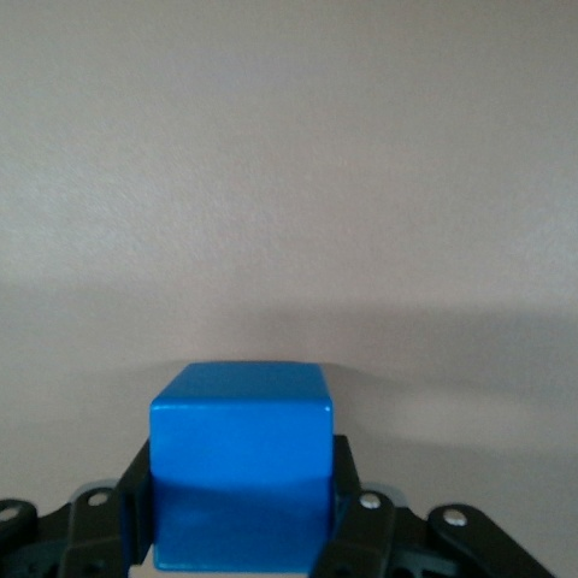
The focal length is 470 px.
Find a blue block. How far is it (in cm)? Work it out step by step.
Location: (240, 428)
Endpoints: (152, 467), (331, 467)
Span in the image = 331 - 152 = 179 px
Actual span ≈ 4.9 cm
Distance = focal length × actual span / span in the image = 470 × 4.9 / 179 = 12.9 cm
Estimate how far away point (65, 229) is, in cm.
18.7
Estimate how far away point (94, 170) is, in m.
0.186
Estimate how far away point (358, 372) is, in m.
0.182
